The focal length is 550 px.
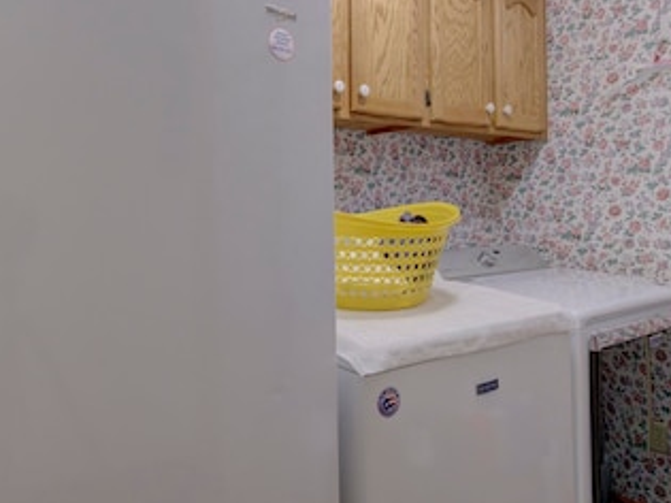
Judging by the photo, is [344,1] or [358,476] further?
[344,1]

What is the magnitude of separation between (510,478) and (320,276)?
742 mm

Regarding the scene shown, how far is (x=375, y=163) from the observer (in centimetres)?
219

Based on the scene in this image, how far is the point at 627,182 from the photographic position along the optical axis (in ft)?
7.34

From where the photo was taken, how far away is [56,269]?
0.62 meters

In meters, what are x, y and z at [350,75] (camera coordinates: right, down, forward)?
(0.04, -0.56, 1.70)

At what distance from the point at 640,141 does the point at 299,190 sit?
1843mm

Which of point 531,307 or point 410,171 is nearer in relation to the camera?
point 531,307

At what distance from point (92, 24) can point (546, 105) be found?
2.20 metres

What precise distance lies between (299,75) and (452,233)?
1740 millimetres

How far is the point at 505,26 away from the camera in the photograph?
2.20 m

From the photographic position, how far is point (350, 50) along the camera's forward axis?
169 cm

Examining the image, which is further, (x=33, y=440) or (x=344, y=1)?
(x=344, y=1)

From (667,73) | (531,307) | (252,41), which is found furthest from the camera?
(667,73)

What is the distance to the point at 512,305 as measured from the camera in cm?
143

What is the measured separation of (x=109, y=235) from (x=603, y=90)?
7.20ft

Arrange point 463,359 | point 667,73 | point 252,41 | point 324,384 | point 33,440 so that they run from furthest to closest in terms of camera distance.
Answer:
1. point 667,73
2. point 463,359
3. point 324,384
4. point 252,41
5. point 33,440

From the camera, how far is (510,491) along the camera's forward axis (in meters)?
1.30

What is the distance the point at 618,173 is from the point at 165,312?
2.09 m

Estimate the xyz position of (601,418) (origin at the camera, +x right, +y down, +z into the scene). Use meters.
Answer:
(0.69, 0.43, 1.53)

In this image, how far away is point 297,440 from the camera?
871mm

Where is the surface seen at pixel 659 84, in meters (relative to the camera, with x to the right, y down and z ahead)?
(1.21, -0.64, 2.12)

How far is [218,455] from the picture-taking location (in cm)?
77
